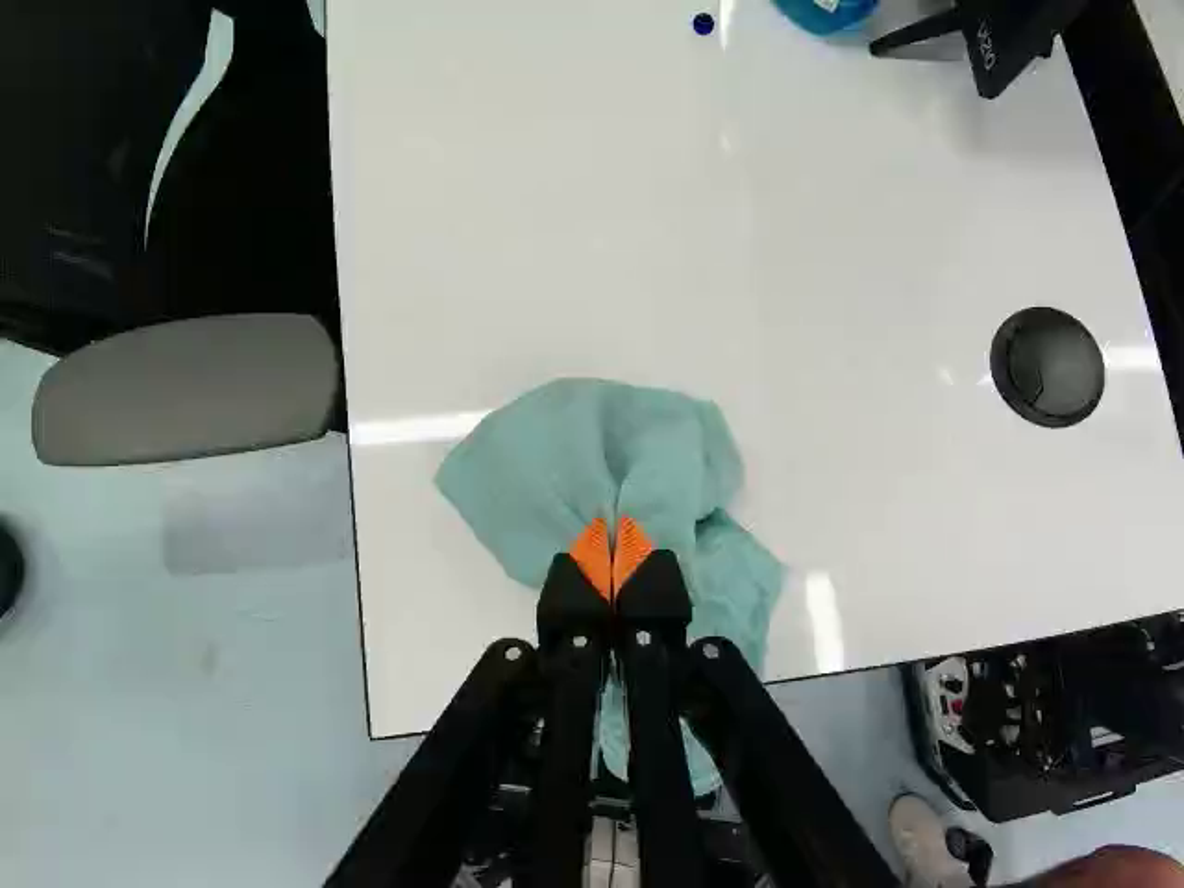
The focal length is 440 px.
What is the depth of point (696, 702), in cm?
12.1
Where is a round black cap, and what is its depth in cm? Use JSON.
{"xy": [1048, 367], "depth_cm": 31.4}
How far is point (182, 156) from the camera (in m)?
0.549
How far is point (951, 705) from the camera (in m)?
0.930
